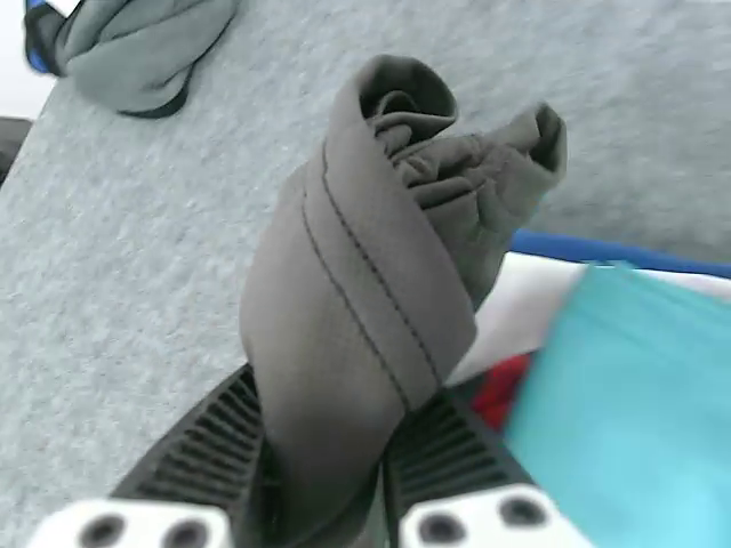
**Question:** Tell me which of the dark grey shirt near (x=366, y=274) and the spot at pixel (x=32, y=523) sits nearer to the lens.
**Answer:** dark grey shirt near (x=366, y=274)

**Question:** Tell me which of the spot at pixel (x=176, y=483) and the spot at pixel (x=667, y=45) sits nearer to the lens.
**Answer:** spot at pixel (x=176, y=483)

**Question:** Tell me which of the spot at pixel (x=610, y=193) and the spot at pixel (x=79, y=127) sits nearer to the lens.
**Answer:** spot at pixel (x=610, y=193)

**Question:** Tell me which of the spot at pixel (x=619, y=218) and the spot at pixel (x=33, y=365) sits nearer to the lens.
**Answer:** spot at pixel (x=619, y=218)

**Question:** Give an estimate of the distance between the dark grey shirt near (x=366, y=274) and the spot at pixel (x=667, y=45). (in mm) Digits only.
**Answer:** 258

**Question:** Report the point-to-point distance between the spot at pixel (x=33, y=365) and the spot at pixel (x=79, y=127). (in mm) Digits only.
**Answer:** 181

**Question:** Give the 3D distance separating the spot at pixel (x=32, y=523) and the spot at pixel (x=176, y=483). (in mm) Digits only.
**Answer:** 348

